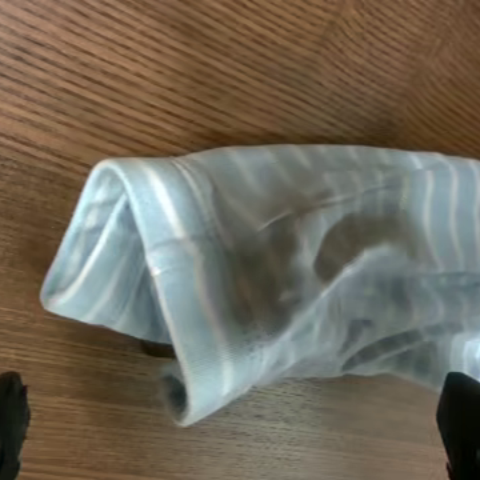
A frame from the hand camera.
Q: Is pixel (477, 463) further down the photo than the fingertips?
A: Yes.
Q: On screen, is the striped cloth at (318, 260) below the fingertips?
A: No.
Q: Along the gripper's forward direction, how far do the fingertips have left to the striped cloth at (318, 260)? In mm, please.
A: To be level with the striped cloth at (318, 260), the gripper must still advance 61mm.
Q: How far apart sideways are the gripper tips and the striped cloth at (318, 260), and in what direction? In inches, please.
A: I need to move sideways to line up with the striped cloth at (318, 260), and the move is 1in to the right.
